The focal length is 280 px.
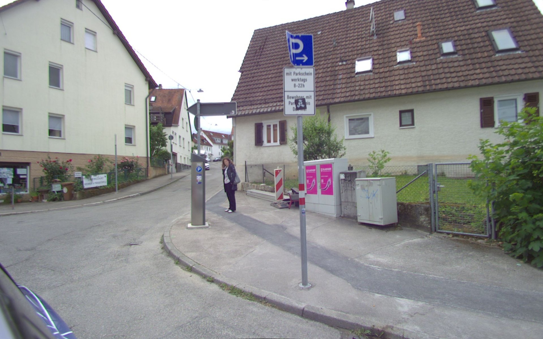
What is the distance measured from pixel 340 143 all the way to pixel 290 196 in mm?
2632

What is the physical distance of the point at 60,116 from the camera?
1747 centimetres

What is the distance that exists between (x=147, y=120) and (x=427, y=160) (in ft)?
65.5

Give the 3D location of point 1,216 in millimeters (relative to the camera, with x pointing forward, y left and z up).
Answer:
(10617, 9986, -1772)

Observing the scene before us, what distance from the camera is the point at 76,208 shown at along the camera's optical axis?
1197 centimetres

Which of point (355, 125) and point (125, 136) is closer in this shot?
point (355, 125)

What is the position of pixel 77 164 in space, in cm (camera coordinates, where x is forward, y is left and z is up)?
(1814, 1221, 24)

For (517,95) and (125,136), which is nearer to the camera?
(517,95)

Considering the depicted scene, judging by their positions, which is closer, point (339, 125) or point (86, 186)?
point (339, 125)

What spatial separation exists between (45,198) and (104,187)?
8.91 feet

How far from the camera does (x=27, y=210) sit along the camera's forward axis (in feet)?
38.9

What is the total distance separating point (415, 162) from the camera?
37.6ft

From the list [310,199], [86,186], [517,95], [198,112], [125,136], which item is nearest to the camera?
[198,112]

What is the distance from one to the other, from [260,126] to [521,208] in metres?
11.2

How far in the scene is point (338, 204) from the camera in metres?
7.43

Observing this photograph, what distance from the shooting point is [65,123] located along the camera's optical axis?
17657 millimetres

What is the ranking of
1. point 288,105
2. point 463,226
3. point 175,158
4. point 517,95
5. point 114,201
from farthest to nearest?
point 175,158 > point 114,201 > point 517,95 > point 463,226 > point 288,105

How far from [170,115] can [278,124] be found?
28844 mm

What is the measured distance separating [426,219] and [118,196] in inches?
577

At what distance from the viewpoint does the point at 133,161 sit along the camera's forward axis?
70.5ft

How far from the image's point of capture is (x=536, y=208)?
4.18 m

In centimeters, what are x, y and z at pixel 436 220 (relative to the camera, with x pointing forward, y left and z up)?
(594, -355, -107)

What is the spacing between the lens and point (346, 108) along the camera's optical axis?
12.7 m
